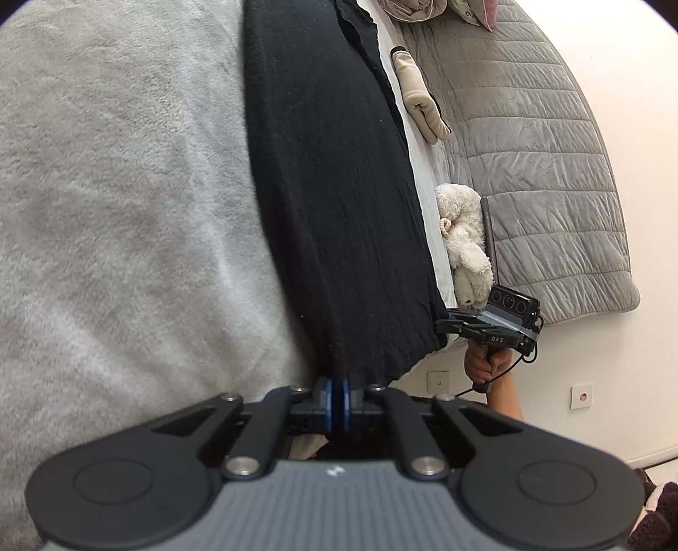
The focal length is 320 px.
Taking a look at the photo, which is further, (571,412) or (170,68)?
(571,412)

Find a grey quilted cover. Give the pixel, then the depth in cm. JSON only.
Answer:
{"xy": [538, 161], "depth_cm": 79.0}

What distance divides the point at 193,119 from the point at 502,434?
5.56 inches

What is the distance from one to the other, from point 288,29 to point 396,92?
1.454 ft

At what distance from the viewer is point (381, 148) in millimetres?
302

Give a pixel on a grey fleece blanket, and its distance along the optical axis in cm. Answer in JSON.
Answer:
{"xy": [118, 190], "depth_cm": 6.8}

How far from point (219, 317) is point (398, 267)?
21.1 cm

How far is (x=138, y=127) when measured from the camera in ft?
0.24

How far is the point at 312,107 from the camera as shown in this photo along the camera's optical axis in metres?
0.18

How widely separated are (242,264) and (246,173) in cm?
4.0

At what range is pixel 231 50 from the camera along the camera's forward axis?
0.373 feet

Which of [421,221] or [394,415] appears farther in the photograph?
[421,221]

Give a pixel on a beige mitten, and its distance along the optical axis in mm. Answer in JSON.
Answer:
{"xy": [418, 99], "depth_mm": 539}

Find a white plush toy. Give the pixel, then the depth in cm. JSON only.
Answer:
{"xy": [464, 241], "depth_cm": 66.4}

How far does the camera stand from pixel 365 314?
0.20 meters

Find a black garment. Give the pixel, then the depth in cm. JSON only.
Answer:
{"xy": [334, 178], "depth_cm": 19.2}

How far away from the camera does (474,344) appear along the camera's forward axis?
0.47 meters

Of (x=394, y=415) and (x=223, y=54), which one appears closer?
(x=394, y=415)

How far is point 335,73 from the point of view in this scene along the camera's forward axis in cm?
22.4

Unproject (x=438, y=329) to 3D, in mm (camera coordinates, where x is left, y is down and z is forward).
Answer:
(-134, 39, 391)

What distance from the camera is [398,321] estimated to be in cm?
26.1

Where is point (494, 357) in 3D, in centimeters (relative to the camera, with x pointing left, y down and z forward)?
(-25.4, 9.4, 45.1)
